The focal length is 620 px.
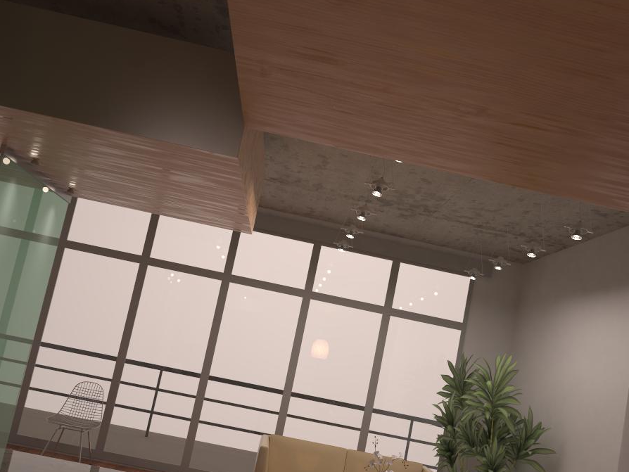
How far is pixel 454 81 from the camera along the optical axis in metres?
2.45

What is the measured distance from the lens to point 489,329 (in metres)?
7.75

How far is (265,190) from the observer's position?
701 cm

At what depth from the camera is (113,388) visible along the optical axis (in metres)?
7.32

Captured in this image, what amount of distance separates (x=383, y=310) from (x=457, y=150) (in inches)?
188

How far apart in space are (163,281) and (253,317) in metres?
1.19

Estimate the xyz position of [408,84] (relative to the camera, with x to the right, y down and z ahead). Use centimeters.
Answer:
(38, -61, 256)

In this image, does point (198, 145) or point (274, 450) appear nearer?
point (198, 145)

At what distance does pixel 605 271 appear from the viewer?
5.83 m

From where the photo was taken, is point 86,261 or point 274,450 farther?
point 86,261

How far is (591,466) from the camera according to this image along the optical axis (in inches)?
206

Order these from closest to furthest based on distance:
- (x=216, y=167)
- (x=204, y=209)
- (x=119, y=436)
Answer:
(x=216, y=167), (x=204, y=209), (x=119, y=436)

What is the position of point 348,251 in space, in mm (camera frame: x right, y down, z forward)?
(430, 198, 7826)

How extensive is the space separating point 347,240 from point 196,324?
2.13 metres

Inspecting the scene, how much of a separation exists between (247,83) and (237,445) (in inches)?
216

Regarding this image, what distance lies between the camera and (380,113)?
289 centimetres

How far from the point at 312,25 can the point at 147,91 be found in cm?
145

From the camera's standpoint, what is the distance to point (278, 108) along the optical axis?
308 cm

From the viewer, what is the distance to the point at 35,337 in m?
7.38

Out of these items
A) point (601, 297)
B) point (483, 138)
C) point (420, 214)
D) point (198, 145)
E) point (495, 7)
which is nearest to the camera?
point (495, 7)

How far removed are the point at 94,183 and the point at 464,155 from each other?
2.91m

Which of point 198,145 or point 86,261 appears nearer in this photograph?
point 198,145

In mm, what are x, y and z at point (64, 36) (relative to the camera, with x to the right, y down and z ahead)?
(-1342, -1067, 3452)
